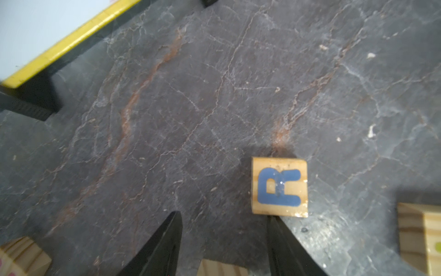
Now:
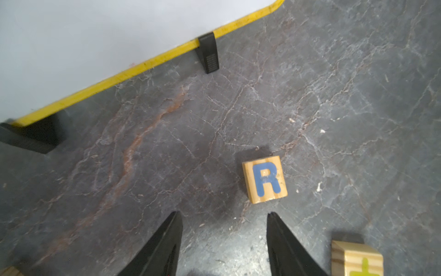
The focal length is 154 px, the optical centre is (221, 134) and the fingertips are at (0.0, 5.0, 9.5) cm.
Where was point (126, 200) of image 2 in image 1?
[127, 164]
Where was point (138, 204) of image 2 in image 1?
[140, 168]
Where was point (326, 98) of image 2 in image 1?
[374, 9]
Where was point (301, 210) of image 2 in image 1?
[345, 164]
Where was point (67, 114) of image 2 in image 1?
[63, 79]
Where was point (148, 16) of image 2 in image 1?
out of view
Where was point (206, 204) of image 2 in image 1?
[218, 164]
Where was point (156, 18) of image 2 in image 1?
out of view
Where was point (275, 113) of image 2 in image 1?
[299, 41]
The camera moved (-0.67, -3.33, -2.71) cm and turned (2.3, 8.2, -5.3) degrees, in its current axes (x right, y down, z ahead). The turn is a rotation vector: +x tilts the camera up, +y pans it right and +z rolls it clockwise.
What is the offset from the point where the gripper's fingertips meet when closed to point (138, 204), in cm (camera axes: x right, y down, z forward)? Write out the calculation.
Same point in image 1: (140, 168)
Lens distortion: small
With the camera's turn undone = (140, 168) rotated by (-2.3, -8.2, 5.3) degrees = (105, 169)
Shift in y = 169 - 204 = -35 px
Pixels from centre = 169 - 134 = 35 px
Depth = (focal length * move down - pixels from centre * move ahead) / shift = (154 * (-3.33) - 35 * (-2.71)) / (-35) = (-512.82 - (-94.85)) / (-35) = -417.97 / (-35) = 11.9 cm
Right of the camera: about -6.5 cm
Down from the camera: about 5.1 cm
From the fingertips = (right, down, depth) - fingertips = (-6.5, 5.1, 11.9) - (0.0, 5.0, 9.5) = (-6.5, 0.1, 2.4) cm
Between the fingers? no
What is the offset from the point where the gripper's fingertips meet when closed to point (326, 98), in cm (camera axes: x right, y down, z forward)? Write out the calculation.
Same point in image 1: (374, 9)
Lens distortion: small
With the camera's turn undone = (374, 9) rotated by (-2.3, -8.2, 5.3) degrees = (341, 44)
Shift in y = 44 - 98 = -54 px
Pixels from centre = 44 - 134 = -90 px
Depth = (focal length * move down - pixels from centre * move ahead) / shift = (154 * (-3.33) - (-90) * (-2.71)) / (-54) = (-512.82 - 243.9) / (-54) = -756.72 / (-54) = 14.0 cm
Right of the camera: about 9.5 cm
Down from the camera: about -3.0 cm
From the fingertips = (right, down, depth) - fingertips = (9.5, -3.0, 14.0) - (0.0, 5.0, 9.5) = (9.5, -8.0, 4.5) cm
Between the fingers? no
